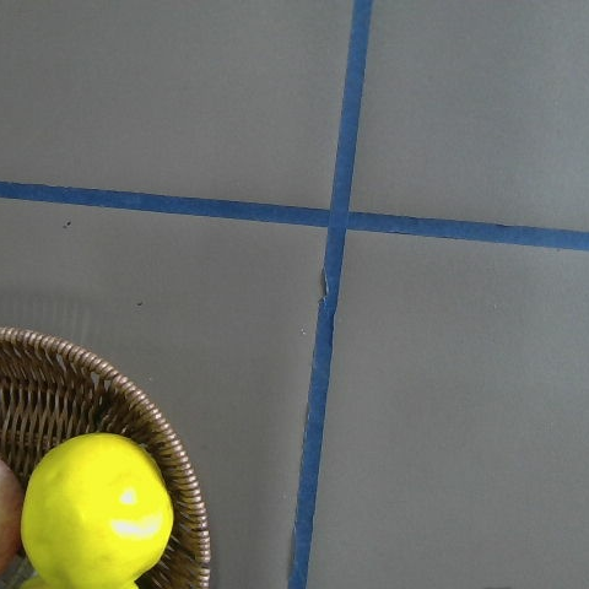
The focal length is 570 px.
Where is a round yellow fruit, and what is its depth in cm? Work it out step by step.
Location: (97, 508)
Opposite edges: (23, 511), (172, 511)
Apparent size = 172 − 23 = 149 px
Actual size ≈ 7.0 cm
Depth = focal length × actual size / apparent size = 570 × 7.0 / 149 = 26.8 cm
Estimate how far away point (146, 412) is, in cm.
28.9
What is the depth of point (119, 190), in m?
0.34
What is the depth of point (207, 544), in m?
0.29
